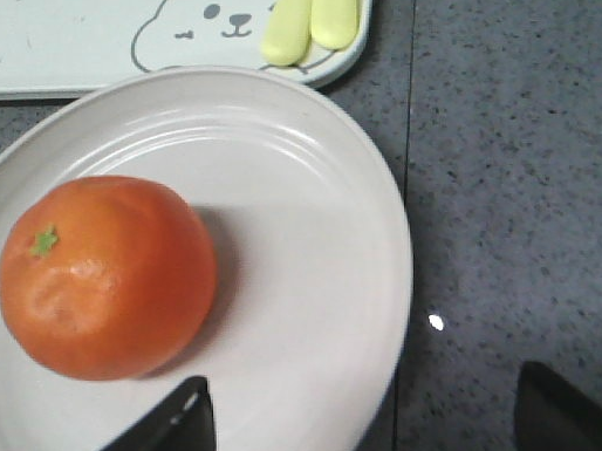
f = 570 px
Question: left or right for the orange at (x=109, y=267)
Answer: Left

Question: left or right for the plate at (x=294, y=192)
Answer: Left

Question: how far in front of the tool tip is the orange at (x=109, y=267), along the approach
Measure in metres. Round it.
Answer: About 0.07 metres

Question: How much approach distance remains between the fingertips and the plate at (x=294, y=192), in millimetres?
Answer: About 136 millimetres

